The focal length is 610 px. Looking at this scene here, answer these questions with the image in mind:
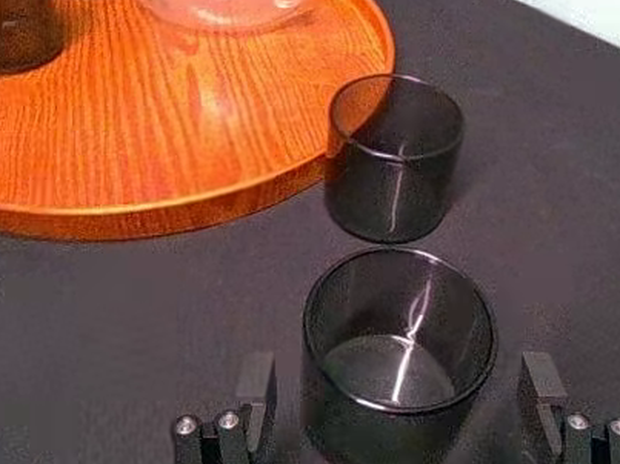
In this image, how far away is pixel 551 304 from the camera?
0.274m

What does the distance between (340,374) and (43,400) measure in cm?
11.2

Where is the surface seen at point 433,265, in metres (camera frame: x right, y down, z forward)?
(0.047, 0.013, 0.229)

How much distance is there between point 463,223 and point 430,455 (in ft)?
0.434

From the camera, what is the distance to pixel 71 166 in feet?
1.074

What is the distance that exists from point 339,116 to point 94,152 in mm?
136

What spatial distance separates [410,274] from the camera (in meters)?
0.238

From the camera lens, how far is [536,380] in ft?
0.538

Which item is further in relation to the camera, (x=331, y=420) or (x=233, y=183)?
(x=233, y=183)

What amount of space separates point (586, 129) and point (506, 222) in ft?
0.357

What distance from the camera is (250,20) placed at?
407mm

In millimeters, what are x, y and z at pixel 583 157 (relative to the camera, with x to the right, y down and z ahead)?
(164, -44, 345)

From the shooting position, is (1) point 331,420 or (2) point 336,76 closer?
(1) point 331,420

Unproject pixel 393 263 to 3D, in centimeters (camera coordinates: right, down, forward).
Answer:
(3.3, 1.2, 23.6)

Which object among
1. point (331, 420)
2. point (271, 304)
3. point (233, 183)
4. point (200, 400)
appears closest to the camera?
point (331, 420)

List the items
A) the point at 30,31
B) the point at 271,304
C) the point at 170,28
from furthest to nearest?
the point at 170,28
the point at 30,31
the point at 271,304

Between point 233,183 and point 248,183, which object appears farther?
point 233,183

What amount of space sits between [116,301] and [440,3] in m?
0.348

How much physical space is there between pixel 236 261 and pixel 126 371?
6.7 centimetres

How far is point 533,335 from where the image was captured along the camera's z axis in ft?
0.861

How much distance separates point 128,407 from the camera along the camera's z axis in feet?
0.793

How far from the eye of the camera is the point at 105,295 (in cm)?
27.7

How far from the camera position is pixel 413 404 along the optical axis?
0.241 metres
